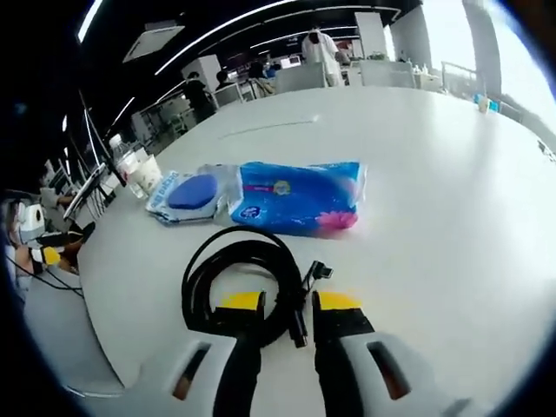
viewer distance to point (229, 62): 258.7 cm
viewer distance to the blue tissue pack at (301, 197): 18.7 cm
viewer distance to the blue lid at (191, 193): 25.5 cm
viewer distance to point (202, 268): 14.5 cm
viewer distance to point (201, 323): 11.3 cm
